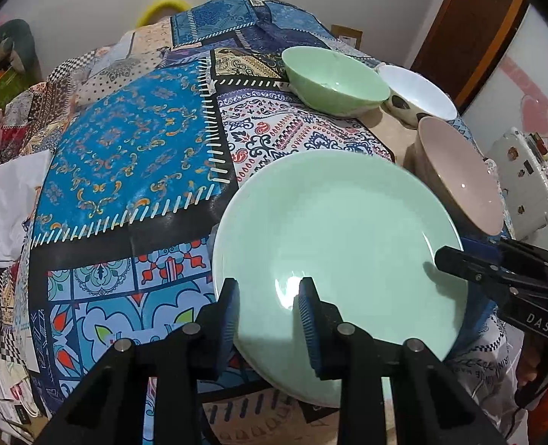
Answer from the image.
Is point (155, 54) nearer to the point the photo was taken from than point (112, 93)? no
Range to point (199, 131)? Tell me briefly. 219mm or so.
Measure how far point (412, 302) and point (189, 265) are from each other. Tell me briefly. Looks like 163mm.
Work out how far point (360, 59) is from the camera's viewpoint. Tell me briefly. It's roughly 435mm from the lens.
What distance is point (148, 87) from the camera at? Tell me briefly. Looks like 252mm.
